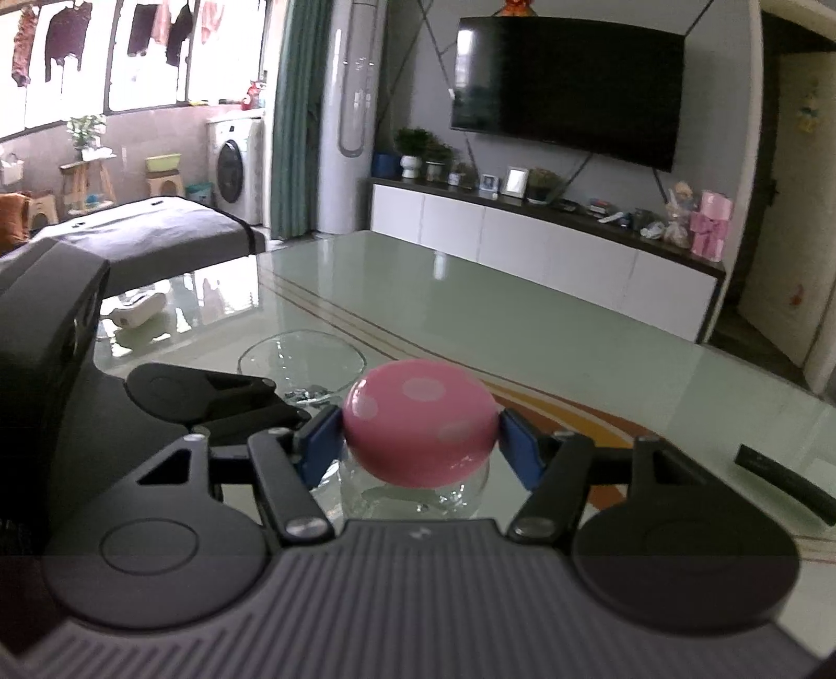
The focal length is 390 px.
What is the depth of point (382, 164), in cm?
232.3
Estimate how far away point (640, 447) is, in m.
0.077
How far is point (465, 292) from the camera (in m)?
0.636
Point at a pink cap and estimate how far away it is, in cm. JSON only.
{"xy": [422, 423], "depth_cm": 12.2}
